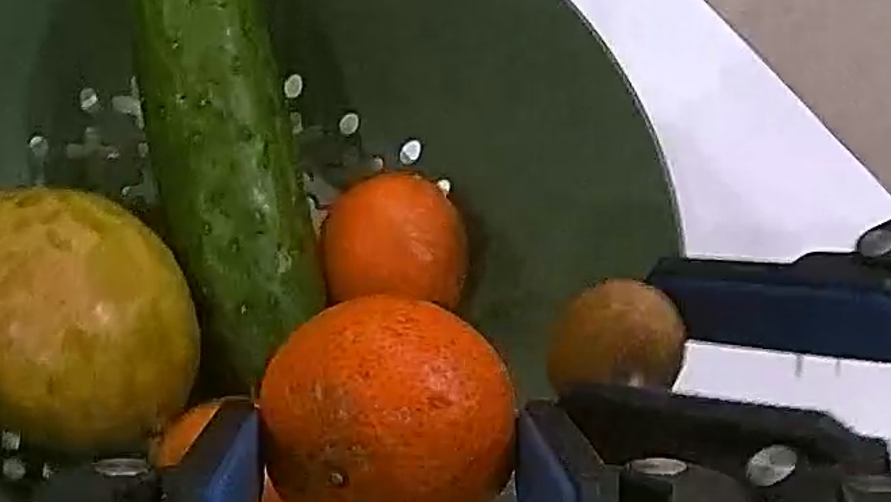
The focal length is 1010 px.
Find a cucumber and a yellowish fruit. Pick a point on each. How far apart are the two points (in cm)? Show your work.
Cucumber: pixel (203, 56), depth ≈ 24.3 cm
Yellowish fruit: pixel (60, 324), depth ≈ 20.5 cm
Gap in the image plane ≈ 6.6 cm
Depth gap = 24.3 − 20.5 = 3.8 cm
Distance = √(gap in the image plane² + depth gap²) = √(6.6² + 3.8²) = 7.6 cm
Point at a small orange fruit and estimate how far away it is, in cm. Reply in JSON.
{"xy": [383, 403], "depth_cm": 14.1}
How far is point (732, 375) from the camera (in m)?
0.313
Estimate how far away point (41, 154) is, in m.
0.277
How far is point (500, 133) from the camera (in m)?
0.282
